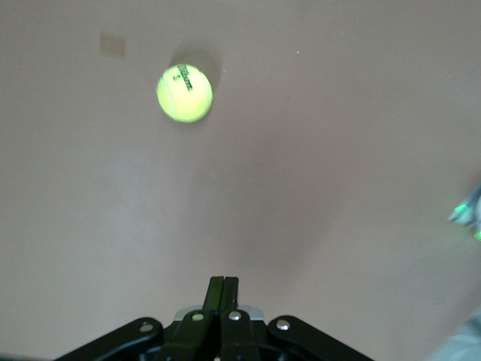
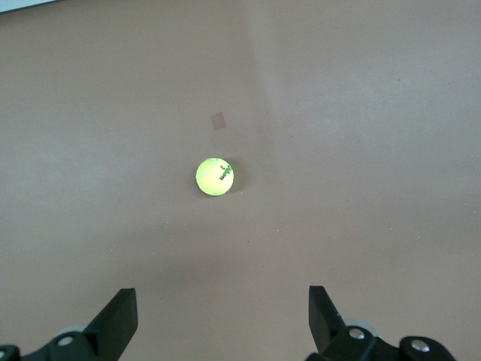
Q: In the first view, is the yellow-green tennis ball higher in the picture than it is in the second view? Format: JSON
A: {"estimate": "yes"}
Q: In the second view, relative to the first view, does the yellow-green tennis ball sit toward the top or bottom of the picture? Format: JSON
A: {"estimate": "bottom"}
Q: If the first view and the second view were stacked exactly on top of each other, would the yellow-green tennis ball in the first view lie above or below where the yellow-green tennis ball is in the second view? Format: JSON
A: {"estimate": "above"}
